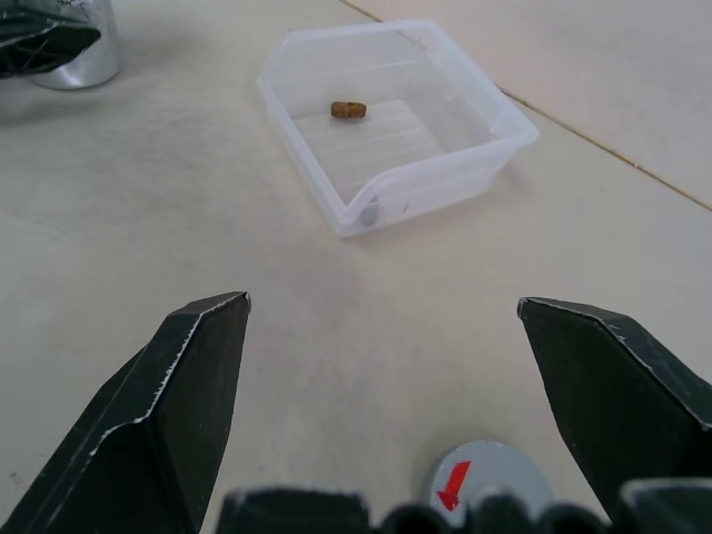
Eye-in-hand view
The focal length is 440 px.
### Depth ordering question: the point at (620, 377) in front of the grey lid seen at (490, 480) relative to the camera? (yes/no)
Yes.

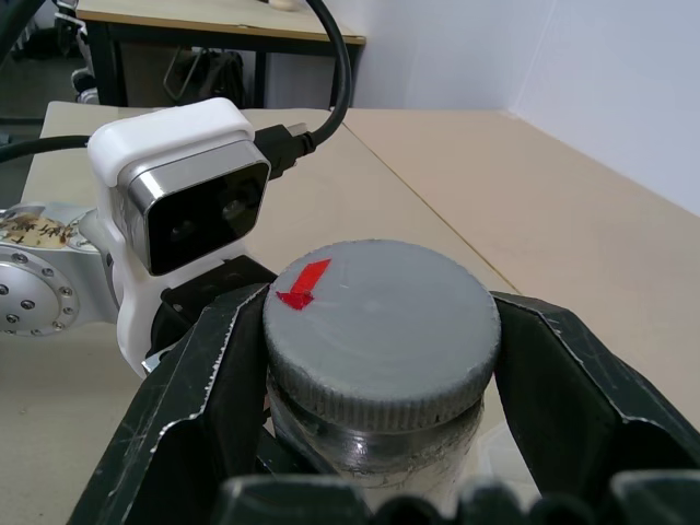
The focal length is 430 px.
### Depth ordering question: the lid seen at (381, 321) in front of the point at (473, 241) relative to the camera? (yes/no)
Yes.

